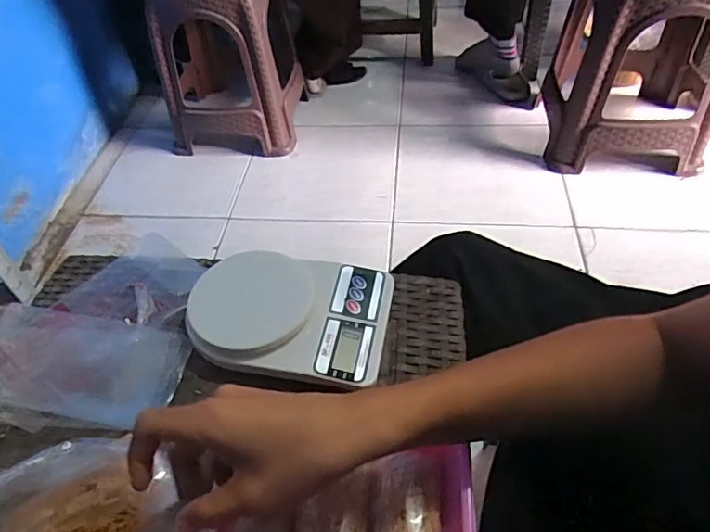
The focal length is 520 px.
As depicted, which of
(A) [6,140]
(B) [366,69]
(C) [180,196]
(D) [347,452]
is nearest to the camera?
(D) [347,452]

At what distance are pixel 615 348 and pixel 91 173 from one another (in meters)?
1.416

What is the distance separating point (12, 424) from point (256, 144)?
1.073 meters

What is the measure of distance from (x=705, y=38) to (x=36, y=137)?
1.604 meters

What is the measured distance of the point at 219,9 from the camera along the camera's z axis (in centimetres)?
114.9

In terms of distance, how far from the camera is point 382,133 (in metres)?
1.441

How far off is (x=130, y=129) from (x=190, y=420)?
4.640 feet

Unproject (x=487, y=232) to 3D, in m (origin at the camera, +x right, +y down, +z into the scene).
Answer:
(0.287, -0.074, 1.161)

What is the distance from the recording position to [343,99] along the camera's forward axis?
1.576m

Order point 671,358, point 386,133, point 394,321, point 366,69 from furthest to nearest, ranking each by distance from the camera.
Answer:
point 366,69
point 386,133
point 394,321
point 671,358

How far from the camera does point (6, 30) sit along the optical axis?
107.1 centimetres

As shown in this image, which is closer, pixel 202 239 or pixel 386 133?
pixel 202 239

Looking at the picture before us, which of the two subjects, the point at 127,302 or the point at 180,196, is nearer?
the point at 127,302

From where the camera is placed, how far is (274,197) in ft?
4.090

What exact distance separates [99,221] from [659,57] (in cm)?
149.6

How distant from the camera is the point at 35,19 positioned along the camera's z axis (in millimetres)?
1160

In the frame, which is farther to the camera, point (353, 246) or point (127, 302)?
point (353, 246)

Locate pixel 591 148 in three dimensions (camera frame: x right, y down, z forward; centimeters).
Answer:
(51.9, -25.8, 119.2)

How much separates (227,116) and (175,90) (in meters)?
0.142

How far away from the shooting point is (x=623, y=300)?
1.771ft

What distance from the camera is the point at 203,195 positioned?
1.291 m

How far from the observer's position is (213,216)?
1248 millimetres

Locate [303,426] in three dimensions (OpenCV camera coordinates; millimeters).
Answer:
(-28, 87, 278)
